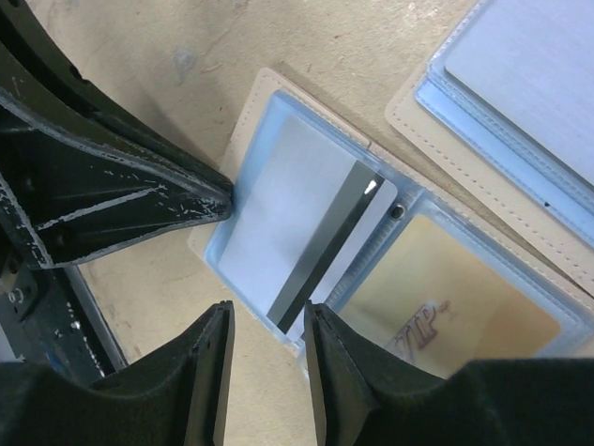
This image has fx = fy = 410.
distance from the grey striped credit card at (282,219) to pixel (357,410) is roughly 4.9 inches
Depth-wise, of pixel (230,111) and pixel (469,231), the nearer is pixel (469,231).
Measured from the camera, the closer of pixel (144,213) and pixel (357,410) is pixel (357,410).
